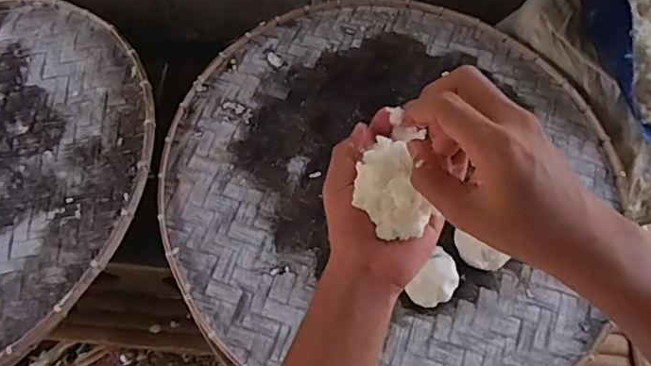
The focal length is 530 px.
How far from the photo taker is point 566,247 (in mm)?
329

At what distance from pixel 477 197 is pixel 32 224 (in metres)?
0.687

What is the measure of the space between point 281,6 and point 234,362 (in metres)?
0.696

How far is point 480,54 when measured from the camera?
3.117 ft

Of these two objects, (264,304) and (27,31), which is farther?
(27,31)

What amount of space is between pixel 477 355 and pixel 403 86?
1.427ft

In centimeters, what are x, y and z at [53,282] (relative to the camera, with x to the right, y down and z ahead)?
(-38.1, 13.7, 73.0)

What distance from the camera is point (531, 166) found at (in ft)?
1.061

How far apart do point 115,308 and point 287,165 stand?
0.423 meters

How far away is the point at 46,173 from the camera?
80.5 centimetres

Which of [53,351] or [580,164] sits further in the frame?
[53,351]

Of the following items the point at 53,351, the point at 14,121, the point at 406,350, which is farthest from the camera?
the point at 53,351

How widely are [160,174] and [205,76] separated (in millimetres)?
190

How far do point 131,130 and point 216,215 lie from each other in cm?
20.6

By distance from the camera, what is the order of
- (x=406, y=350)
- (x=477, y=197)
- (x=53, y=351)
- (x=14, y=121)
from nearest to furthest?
(x=477, y=197) < (x=406, y=350) < (x=14, y=121) < (x=53, y=351)

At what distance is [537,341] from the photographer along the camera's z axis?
76.7cm

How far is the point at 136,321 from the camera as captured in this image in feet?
3.213

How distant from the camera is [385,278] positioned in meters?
0.423

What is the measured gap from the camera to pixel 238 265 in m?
0.773

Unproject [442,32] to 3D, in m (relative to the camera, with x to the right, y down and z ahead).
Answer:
(0.211, -0.277, 0.964)

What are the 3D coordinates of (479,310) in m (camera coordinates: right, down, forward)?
(0.212, 0.176, 0.774)

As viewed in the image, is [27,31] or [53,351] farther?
[53,351]

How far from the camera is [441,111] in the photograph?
0.338 m
